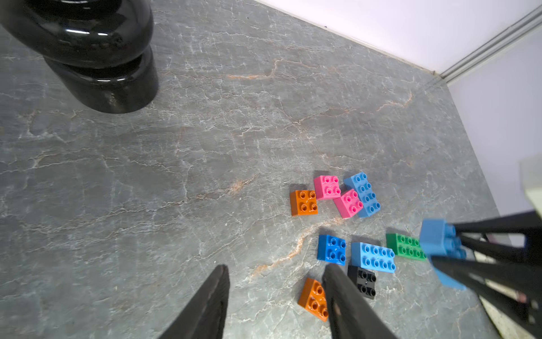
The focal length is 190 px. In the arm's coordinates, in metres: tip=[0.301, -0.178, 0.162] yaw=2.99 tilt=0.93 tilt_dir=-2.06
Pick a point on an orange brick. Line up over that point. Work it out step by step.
Orange brick: pixel (302, 198)
Going straight down, the gripper lands at: (222, 261)
Gap right in the image ≈ 0.095 m
Gap up in the image ≈ 0.072 m
Image right, in the arm's axes = (cos(yaw), sin(yaw)) = (cos(2.99), sin(2.99)) = (-0.989, 0.151)
Image up, in the arm's axes = (-sin(yaw), cos(yaw)) = (-0.151, -0.989)
Move = gap right × image right + gap up × image up = 0.095 × (-0.989, 0.151) + 0.072 × (-0.151, -0.989) = (-0.105, -0.057) m
Goal = tip + move = (0.301, -0.178) + (-0.105, -0.057) = (0.196, -0.235) m
Length of the move = √((-0.105)² + (-0.057)²) = 0.119 m
Lined up to begin with (within 0.02 m)? 0.119 ≥ 0.02, so no
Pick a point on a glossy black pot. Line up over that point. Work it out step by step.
Glossy black pot: pixel (91, 37)
Going straight down, the gripper lands at: (222, 261)
Gap right in the image ≈ -0.134 m
Gap up in the image ≈ 0.159 m
Image right, in the arm's axes = (cos(yaw), sin(yaw)) = (cos(2.99), sin(2.99)) = (-0.989, 0.151)
Image up, in the arm's axes = (-sin(yaw), cos(yaw)) = (-0.151, -0.989)
Move = gap right × image right + gap up × image up = -0.134 × (-0.989, 0.151) + 0.159 × (-0.151, -0.989) = (0.109, -0.177) m
Goal = tip + move = (0.301, -0.178) + (0.109, -0.177) = (0.410, -0.355) m
Length of the move = √(0.109² + (-0.177)²) = 0.208 m
Lined up to begin with (within 0.02 m)? 0.208 ≥ 0.02, so no
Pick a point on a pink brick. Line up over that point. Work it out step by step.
Pink brick: pixel (349, 205)
Going straight down, the gripper lands at: (222, 261)
Gap right in the image ≈ 0.180 m
Gap up in the image ≈ 0.070 m
Image right, in the arm's axes = (cos(yaw), sin(yaw)) = (cos(2.99), sin(2.99)) = (-0.989, 0.151)
Image up, in the arm's axes = (-sin(yaw), cos(yaw)) = (-0.151, -0.989)
Move = gap right × image right + gap up × image up = 0.180 × (-0.989, 0.151) + 0.070 × (-0.151, -0.989) = (-0.189, -0.042) m
Goal = tip + move = (0.301, -0.178) + (-0.189, -0.042) = (0.112, -0.220) m
Length of the move = √((-0.189)² + (-0.042)²) = 0.194 m
Lined up to begin with (within 0.02 m)? 0.194 ≥ 0.02, so no
